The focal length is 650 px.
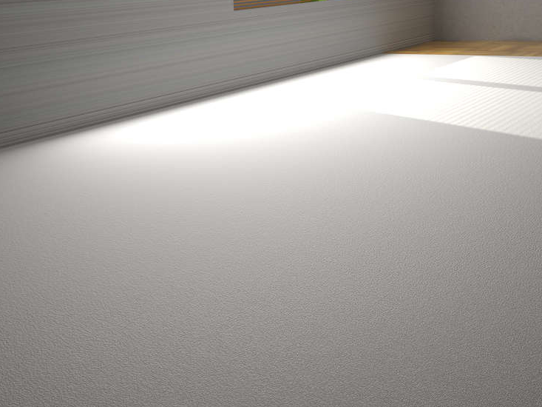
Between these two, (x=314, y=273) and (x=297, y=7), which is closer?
(x=314, y=273)

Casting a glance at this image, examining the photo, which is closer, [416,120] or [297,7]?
[416,120]

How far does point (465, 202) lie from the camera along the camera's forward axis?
258 centimetres

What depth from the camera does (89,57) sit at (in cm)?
426

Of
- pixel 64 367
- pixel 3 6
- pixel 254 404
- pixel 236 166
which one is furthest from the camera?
pixel 3 6

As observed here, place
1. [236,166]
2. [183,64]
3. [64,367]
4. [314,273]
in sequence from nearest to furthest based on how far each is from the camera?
[64,367], [314,273], [236,166], [183,64]

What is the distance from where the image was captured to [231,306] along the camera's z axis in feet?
6.15

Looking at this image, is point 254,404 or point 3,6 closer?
point 254,404

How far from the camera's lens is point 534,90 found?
469 centimetres

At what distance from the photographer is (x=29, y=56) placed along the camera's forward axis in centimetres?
392

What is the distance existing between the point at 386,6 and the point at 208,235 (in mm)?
5634

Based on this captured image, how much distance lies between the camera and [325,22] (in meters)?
6.39

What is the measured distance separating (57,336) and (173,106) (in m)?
3.32

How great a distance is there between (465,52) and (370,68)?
4.43 ft

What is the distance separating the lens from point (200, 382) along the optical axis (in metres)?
1.54

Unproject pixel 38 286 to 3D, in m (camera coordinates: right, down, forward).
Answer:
(-0.73, 0.26, 2.06)

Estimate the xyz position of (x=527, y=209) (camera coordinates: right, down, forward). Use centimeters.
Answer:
(94, 2, 248)

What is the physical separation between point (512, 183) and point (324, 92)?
253cm

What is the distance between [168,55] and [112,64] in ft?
1.77

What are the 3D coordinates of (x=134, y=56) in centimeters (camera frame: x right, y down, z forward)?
(-98, -105, 456)

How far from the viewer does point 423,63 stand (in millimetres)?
6384

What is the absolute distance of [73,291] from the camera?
2.01 metres

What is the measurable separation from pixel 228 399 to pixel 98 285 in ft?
2.41
